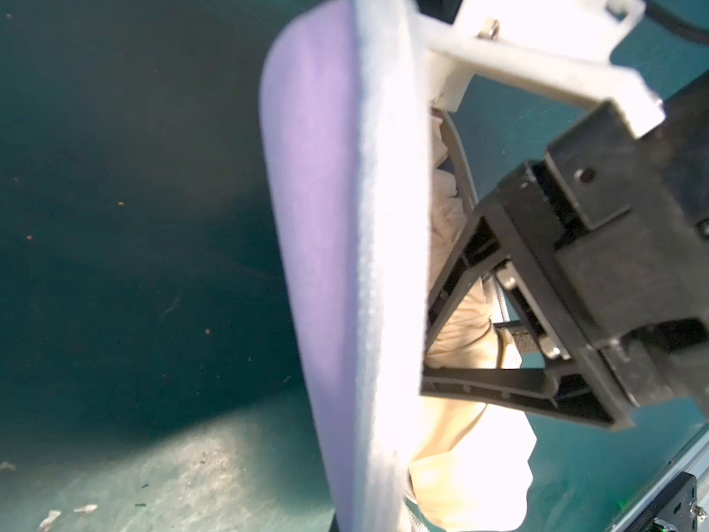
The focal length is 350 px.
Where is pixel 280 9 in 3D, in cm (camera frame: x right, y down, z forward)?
(-2.9, -9.3, 14.4)

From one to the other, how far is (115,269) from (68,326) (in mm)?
22

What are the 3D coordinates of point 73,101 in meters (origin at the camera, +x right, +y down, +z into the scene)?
(-0.087, -0.047, 0.114)

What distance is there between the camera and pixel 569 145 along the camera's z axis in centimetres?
8.3

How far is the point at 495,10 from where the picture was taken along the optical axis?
0.096m

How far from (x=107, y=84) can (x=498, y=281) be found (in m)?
0.136

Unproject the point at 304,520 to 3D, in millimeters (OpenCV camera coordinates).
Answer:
(-22, 107, 151)

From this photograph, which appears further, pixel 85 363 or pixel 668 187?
pixel 85 363

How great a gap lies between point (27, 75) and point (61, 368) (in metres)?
0.083

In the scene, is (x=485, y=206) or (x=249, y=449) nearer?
(x=485, y=206)

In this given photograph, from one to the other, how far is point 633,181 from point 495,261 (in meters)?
0.037

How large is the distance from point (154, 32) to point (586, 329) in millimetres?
157

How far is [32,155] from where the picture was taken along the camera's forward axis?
110mm

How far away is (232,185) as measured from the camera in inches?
5.37

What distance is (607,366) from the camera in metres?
0.087

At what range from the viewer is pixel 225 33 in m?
0.135

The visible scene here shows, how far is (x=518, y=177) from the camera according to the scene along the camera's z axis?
0.309 ft

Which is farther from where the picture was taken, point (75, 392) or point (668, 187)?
point (75, 392)

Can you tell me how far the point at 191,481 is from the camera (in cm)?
13.0

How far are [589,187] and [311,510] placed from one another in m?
0.158

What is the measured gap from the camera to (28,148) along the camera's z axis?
0.109 metres
